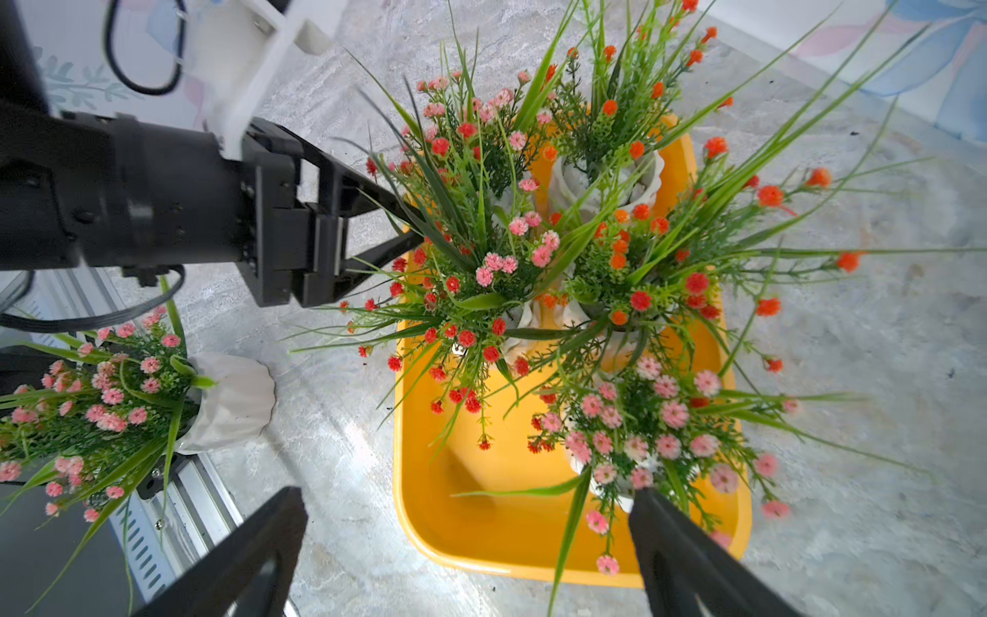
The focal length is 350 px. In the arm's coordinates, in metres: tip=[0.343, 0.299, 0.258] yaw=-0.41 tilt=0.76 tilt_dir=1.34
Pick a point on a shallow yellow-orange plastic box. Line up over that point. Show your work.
Shallow yellow-orange plastic box: pixel (481, 526)
Where the gripper would land: (517, 442)
Error right in the picture ≈ -0.033 m
Error up in the picture ≈ -0.065 m
Picture right, in the arm's axes = (cos(yaw), sin(yaw)) = (cos(-0.41), sin(-0.41)) = (0.917, -0.399)
Picture up, in the arm's axes = (-sin(yaw), cos(yaw)) = (0.399, 0.917)
Move = error right · picture right + error up · picture up = -0.033 · (0.917, -0.399) + (-0.065) · (0.399, 0.917) = (-0.056, -0.046) m
Target = tip + move = (0.343, 0.299) + (-0.056, -0.046) = (0.287, 0.253) m
Distance to move = √((-0.056)² + (-0.046)²) = 0.072 m
Lined up to begin with (within 0.02 m)? 0.072 ≥ 0.02, so no
